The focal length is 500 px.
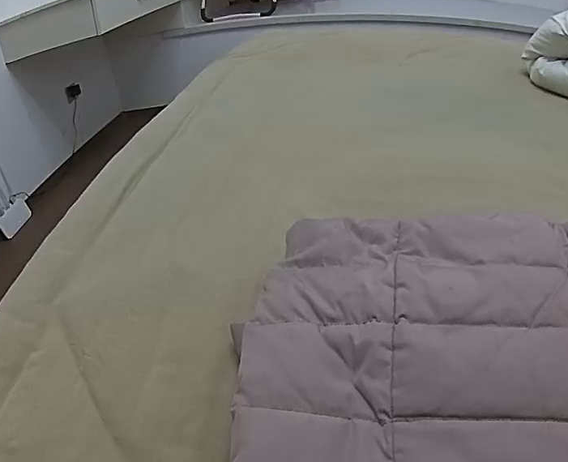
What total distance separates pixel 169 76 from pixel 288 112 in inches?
73.32

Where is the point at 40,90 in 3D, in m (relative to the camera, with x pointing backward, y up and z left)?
(-2.094, 0.718, 1.137)

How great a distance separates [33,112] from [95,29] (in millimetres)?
576

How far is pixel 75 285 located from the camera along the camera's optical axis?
0.58 m

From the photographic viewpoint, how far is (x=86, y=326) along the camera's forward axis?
1.684 ft

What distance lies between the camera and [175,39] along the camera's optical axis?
2.48 m

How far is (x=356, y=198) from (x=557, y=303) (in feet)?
1.21

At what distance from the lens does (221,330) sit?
47.5 centimetres

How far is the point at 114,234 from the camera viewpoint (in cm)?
66.8

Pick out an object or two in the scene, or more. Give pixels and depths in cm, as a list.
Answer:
- bed (163, 254): 60.1 cm

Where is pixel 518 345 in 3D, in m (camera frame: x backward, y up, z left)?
(-0.298, -0.071, -0.155)

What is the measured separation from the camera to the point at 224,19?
244.0cm

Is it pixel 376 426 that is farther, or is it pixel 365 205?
pixel 365 205

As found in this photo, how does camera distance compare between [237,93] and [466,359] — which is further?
[237,93]

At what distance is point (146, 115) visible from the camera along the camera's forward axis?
2.73m

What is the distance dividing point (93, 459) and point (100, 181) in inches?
22.13

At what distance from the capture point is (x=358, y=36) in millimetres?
1542

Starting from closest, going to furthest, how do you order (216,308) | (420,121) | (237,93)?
(216,308)
(420,121)
(237,93)
